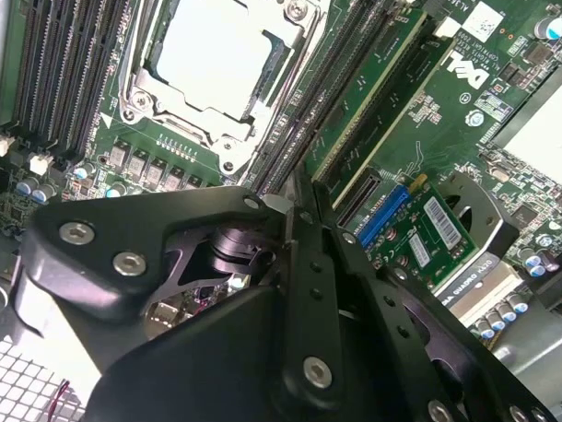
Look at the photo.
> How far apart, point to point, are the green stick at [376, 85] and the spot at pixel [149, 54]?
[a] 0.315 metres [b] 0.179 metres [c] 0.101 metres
c
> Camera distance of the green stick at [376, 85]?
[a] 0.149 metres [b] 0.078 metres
a
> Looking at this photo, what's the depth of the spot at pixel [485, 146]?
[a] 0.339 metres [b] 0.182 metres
b
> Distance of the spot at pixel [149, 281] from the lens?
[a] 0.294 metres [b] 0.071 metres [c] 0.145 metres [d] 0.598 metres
b
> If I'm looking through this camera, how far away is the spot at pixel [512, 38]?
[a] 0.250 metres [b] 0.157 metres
b
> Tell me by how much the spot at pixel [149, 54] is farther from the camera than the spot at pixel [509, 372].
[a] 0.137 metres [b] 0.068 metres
b
